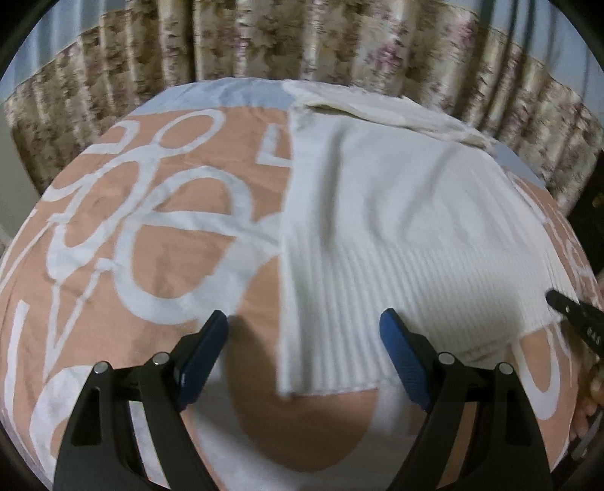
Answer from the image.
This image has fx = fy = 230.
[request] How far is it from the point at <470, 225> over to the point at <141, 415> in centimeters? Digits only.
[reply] 28.4
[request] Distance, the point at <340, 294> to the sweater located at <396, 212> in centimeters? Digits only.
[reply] 9.3
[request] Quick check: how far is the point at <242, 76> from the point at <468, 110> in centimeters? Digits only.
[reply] 76.1
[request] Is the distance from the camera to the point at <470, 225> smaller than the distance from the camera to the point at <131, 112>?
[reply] yes
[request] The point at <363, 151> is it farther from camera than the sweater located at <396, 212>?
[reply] yes
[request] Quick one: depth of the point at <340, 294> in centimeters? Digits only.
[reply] 12.8
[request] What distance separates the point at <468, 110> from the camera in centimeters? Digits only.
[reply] 54.5
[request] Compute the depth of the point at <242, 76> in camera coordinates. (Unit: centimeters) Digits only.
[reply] 55.3
